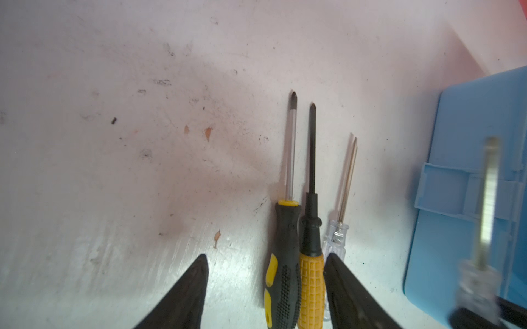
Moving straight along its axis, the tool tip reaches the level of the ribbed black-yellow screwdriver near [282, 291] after 9 mm.
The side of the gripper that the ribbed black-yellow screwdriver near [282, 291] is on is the right.
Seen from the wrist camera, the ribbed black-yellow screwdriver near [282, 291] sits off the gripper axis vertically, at 35 mm down.
